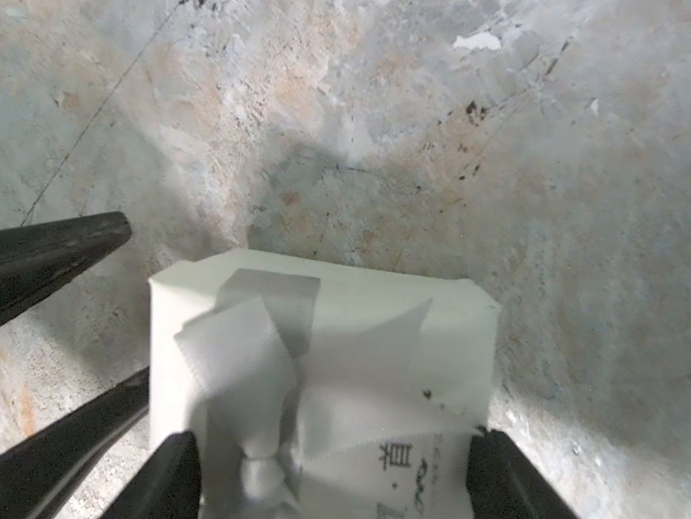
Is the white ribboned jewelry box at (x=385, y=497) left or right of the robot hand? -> Right, judging by the image.
